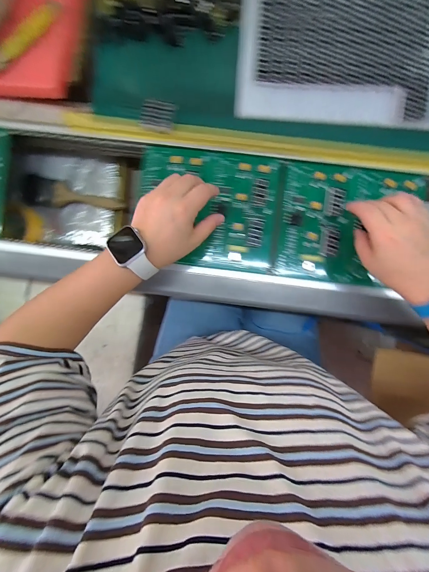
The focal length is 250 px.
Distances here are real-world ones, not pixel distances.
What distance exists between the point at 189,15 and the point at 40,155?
0.321 metres

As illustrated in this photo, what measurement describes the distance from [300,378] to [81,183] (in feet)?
1.568

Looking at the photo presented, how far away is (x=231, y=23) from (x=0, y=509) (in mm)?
579

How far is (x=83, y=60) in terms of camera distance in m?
0.357

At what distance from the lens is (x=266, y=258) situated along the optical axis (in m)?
0.379

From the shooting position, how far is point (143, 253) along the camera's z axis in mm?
271

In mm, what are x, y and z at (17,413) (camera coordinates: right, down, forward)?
(-175, 113, 226)

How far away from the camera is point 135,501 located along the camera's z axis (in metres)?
0.177

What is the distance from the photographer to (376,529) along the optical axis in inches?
6.91

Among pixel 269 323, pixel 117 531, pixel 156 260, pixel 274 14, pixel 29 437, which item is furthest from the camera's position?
pixel 269 323

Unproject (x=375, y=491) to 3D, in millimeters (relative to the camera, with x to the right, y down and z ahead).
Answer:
(124, 159, 196)

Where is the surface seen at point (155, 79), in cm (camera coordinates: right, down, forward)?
(-8.7, -30.3, 37.4)

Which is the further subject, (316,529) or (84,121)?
(84,121)

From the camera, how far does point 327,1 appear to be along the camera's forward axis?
1.059ft

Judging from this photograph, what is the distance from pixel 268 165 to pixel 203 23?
0.722 feet

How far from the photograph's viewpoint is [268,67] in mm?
344

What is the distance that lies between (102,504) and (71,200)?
1.504 feet

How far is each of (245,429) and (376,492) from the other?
4.19 inches

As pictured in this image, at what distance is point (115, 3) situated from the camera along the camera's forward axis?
360mm

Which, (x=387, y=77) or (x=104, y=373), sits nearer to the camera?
(x=387, y=77)

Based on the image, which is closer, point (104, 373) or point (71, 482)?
point (71, 482)

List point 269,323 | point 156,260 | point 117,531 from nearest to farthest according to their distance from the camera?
point 117,531 → point 156,260 → point 269,323

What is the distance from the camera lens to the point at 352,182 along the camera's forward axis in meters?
0.370
